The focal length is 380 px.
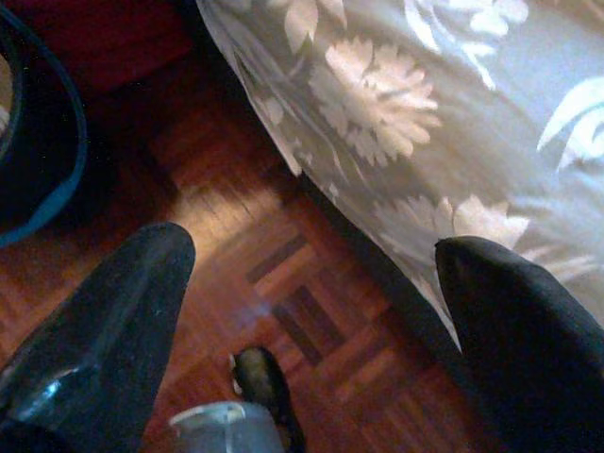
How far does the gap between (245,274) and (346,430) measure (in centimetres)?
31.7

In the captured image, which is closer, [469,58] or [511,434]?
[511,434]

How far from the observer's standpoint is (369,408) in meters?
0.65

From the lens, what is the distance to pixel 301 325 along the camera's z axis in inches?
26.10

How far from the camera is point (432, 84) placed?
27.1 centimetres

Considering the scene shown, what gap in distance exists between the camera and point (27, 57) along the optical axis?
431mm

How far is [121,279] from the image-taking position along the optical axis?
0.07 m

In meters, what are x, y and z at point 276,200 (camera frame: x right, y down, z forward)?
(-0.044, -0.044, 0.684)

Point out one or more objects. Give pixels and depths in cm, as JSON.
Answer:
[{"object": "reddish-brown parquet wood floor", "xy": [275, 284], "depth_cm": 66.8}]

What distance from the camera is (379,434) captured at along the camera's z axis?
0.65 meters

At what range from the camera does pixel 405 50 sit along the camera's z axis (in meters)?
0.27

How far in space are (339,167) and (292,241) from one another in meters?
0.30

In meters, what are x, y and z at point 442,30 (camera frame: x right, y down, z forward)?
(0.098, -0.136, 0.265)

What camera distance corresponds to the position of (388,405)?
656mm

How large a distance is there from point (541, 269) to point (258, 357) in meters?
0.60

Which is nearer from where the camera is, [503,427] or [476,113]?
[503,427]

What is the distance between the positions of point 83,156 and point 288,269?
1.175ft

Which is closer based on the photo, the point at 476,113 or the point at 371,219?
the point at 476,113
